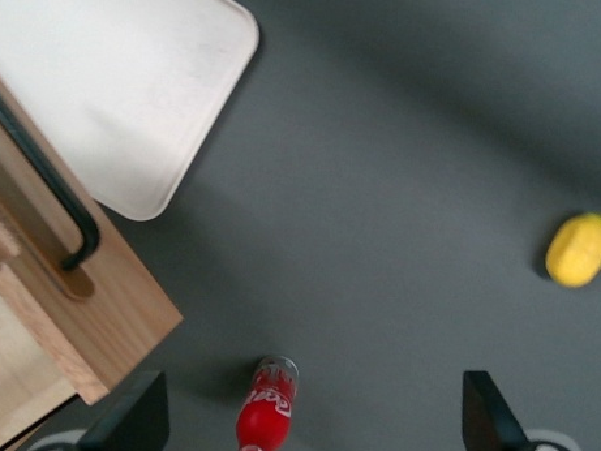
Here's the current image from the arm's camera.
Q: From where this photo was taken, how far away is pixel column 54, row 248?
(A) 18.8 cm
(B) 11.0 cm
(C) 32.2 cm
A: C
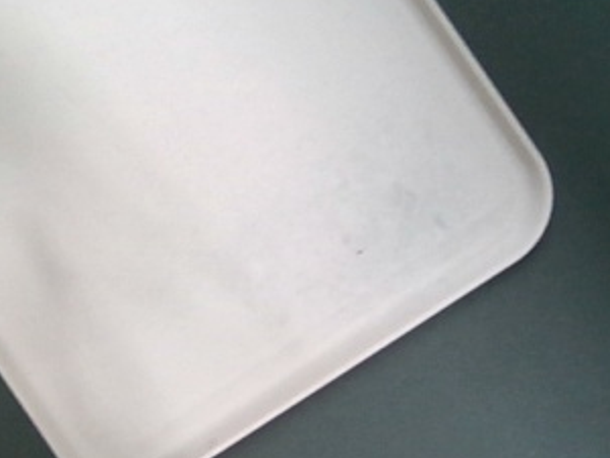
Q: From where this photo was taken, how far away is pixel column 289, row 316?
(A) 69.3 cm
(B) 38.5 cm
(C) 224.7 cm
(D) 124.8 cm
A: B
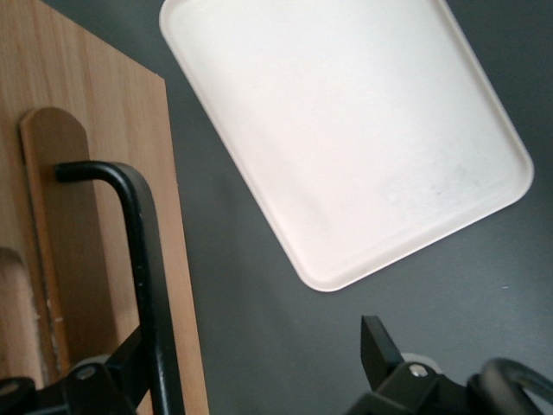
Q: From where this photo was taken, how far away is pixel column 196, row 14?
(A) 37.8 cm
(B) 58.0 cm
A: A
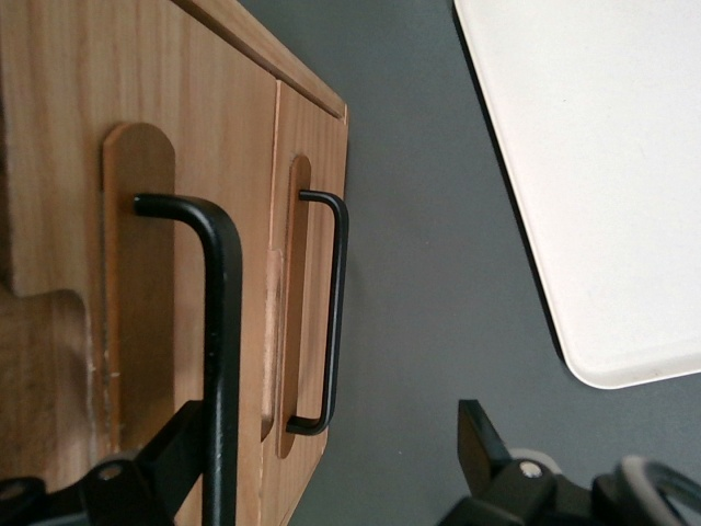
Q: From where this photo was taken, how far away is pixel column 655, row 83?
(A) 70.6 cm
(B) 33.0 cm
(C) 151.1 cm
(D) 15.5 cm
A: B
